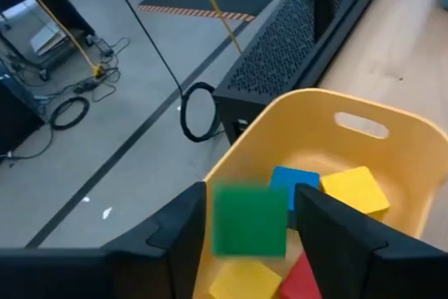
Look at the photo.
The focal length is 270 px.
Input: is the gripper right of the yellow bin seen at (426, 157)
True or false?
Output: False.
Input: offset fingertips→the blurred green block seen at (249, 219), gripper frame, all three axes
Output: 0.2 centimetres to the left, 0.0 centimetres down, 1.5 centimetres back.
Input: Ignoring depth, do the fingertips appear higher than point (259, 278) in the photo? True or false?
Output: True.
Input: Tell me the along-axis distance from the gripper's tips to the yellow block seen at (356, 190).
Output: About 4.1 centimetres.
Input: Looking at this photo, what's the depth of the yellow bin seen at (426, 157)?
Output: About 14.5 centimetres.
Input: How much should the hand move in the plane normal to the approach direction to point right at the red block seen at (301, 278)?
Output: 2.6 centimetres to the right, 5.0 centimetres down.
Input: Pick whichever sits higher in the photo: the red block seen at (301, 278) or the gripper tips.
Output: The gripper tips.
